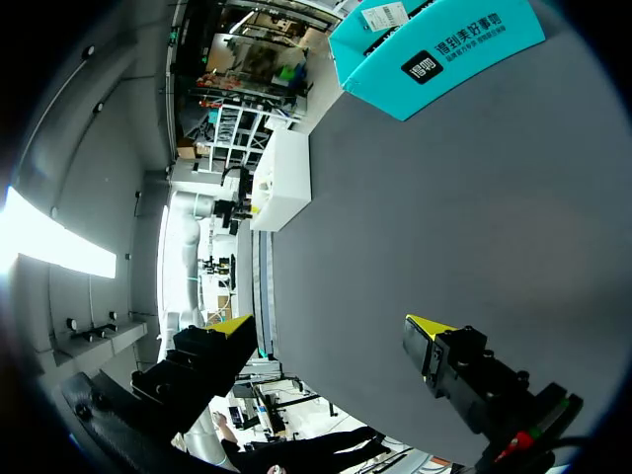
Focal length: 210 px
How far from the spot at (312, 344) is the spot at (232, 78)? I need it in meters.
3.91 meters

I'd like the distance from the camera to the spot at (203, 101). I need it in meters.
2.24 meters

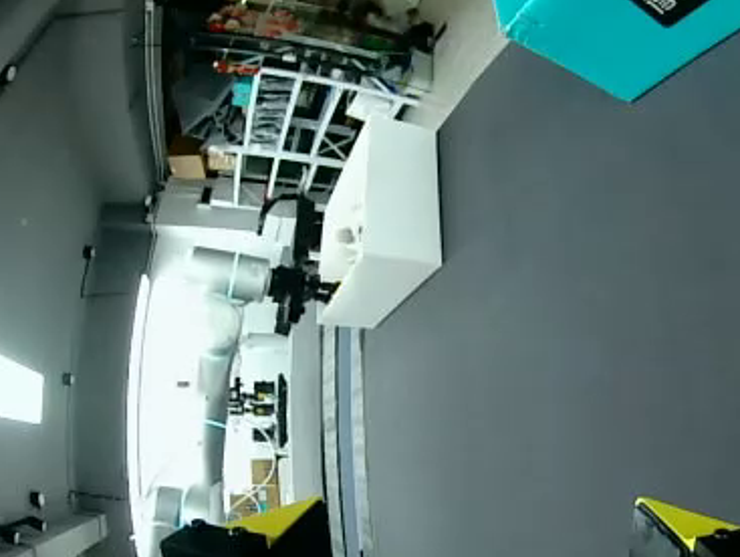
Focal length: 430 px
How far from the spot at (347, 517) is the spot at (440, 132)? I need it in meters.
1.16 meters

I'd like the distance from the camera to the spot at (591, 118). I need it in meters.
0.40 meters

